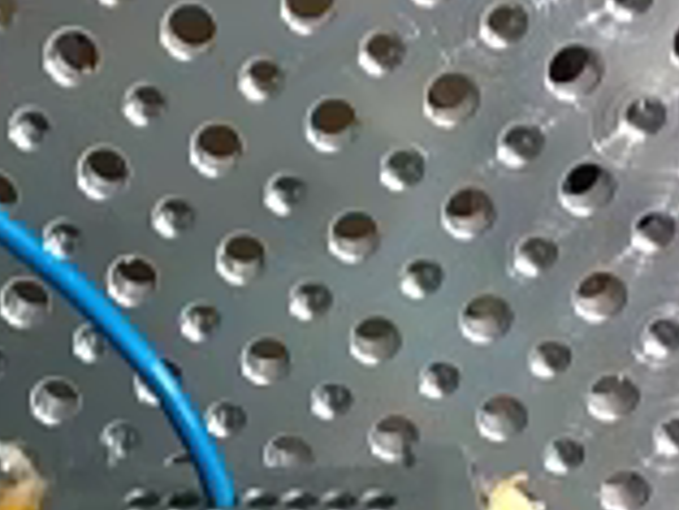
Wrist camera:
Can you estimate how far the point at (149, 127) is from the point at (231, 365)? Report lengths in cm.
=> Estimated: 4.6 cm.
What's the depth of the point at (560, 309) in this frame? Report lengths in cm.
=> About 23.5 cm from the camera.
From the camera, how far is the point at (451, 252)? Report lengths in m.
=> Around 0.230 m.
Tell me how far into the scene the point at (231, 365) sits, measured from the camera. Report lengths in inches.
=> Depth: 9.3 in.
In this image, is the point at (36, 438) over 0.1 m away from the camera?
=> yep
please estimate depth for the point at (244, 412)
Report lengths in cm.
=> 23.9 cm or so.
